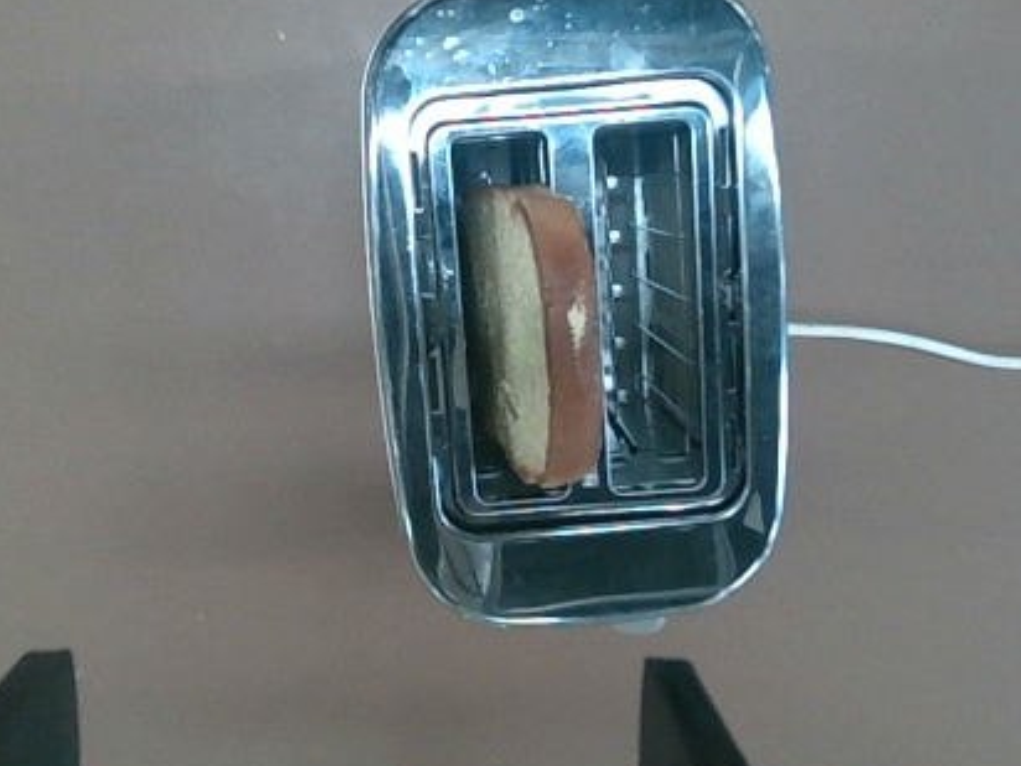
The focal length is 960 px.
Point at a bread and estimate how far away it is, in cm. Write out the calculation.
Location: (534, 276)
Edge pixels: (524, 187), (545, 486)
Apparent size = √((545 - 524)² + (486 - 187)²) = 300 px
Real size ≈ 10.2 cm
Distance = focal length · real size / apparent size = 960 · 10.2 / 300 = 32.6 cm
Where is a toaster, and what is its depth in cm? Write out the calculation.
Location: (605, 85)
Edge pixels: (373, 309), (784, 284)
Apparent size = √((784 - 373)² + (309 - 284)²) = 412 px
Real size ≈ 15.4 cm
Distance = focal length · real size / apparent size = 960 · 15.4 / 412 = 35.9 cm
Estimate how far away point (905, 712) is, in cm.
57.2
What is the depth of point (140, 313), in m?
0.546
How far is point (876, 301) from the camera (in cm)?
53.8
